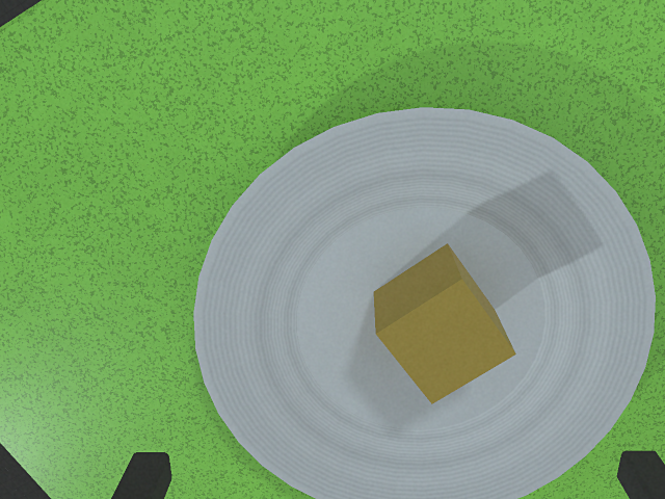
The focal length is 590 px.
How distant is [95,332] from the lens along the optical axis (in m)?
0.26

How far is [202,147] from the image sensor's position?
23.2 cm

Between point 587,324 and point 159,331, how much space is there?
7.12 inches

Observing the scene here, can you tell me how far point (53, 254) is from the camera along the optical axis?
25.1cm

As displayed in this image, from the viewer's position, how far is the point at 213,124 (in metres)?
0.23

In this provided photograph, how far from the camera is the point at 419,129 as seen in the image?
0.21 meters

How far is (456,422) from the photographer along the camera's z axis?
0.874ft

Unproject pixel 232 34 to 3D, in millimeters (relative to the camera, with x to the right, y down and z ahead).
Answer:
(-36, -78, 217)

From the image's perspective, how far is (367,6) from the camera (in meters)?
0.21

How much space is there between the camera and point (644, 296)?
0.748ft

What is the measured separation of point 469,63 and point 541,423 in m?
0.16

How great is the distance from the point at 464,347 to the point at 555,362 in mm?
62

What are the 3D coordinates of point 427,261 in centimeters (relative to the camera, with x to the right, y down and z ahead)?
(3.8, 0.5, 23.5)

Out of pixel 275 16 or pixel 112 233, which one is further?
pixel 112 233

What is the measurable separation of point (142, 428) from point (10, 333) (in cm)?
7.1

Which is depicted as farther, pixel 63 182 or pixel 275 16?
pixel 63 182

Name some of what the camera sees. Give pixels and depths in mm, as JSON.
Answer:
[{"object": "cube", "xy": [440, 324], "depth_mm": 209}, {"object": "plate", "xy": [369, 230], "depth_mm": 237}]
